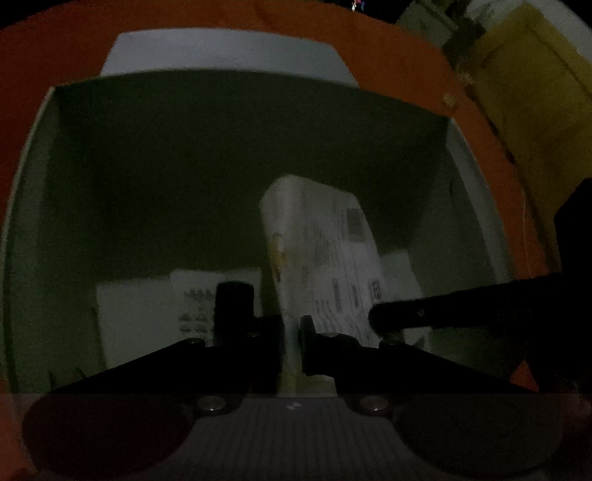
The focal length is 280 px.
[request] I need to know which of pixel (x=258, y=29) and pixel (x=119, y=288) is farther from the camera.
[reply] pixel (x=258, y=29)
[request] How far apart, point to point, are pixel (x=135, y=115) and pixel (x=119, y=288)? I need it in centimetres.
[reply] 14.1
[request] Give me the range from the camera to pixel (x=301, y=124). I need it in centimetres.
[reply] 19.5
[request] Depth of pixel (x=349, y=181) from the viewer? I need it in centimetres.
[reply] 26.9
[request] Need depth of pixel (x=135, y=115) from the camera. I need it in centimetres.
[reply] 14.7
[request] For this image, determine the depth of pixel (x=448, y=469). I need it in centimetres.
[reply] 3.5
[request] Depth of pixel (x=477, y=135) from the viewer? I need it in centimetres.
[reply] 55.0
